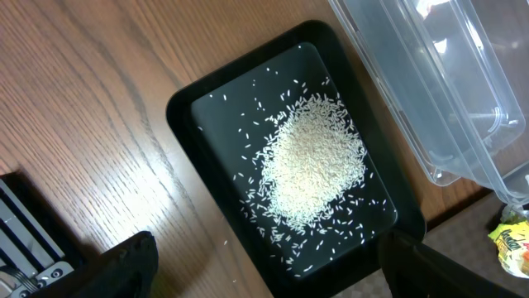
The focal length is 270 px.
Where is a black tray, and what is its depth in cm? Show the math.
Location: (306, 49)
Edge pixels: (240, 58), (360, 278)
Apparent span = √((360 - 240)² + (278 - 58)²) = 251 px
Physical span ≈ 29.0 cm
Distance from the camera = focal length × physical span / apparent span = 270 × 29.0 / 251 = 31.2 cm
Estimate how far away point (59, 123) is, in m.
0.29
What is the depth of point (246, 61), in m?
0.28
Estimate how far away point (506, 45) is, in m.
0.33
